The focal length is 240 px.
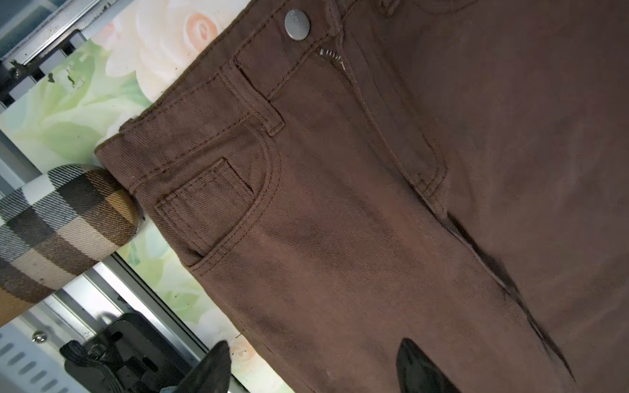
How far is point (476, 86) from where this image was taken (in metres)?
0.198

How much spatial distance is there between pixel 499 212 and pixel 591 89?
119 millimetres

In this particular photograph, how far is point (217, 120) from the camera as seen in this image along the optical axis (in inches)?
6.98

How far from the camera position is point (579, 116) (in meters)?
0.214

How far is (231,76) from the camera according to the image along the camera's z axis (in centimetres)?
17.4

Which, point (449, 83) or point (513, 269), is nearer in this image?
point (449, 83)

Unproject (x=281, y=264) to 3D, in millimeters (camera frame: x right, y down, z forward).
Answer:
(-28, 55, 199)

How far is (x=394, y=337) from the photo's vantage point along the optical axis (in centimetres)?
22.6

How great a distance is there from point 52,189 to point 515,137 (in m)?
0.344

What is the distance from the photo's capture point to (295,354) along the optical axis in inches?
8.37

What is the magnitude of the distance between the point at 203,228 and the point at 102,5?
0.152 metres

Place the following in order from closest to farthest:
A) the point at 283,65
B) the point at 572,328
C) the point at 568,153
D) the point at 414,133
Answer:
1. the point at 283,65
2. the point at 414,133
3. the point at 568,153
4. the point at 572,328

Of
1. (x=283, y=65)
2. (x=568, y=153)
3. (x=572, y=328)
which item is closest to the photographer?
(x=283, y=65)

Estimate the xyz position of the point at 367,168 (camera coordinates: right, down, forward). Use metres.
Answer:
(0.044, -0.020, 0.197)

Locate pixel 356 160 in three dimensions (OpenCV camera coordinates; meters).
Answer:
(0.034, -0.026, 0.195)

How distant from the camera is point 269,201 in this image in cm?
19.0

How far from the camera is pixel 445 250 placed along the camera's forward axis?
0.214m

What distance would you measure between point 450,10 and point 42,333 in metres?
0.396

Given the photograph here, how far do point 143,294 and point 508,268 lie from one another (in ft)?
1.106

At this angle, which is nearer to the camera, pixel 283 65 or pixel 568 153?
pixel 283 65

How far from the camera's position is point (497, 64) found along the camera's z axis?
197 millimetres

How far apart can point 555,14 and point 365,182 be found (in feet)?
0.625

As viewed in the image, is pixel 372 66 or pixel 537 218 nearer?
pixel 372 66
